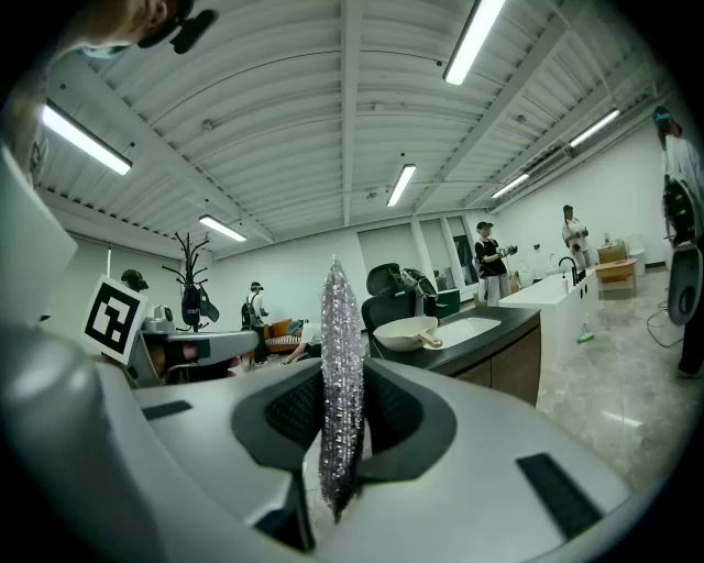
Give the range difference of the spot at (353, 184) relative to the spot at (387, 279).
Roughly 5.5 feet farther from the camera.

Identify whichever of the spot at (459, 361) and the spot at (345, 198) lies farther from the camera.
It's the spot at (345, 198).

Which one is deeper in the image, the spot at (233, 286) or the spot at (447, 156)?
The spot at (233, 286) sits farther back.

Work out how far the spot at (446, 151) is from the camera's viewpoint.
It's 7.0 feet away.

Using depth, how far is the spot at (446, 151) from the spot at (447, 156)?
~0.6 feet

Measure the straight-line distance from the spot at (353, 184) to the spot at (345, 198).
~1.0 feet

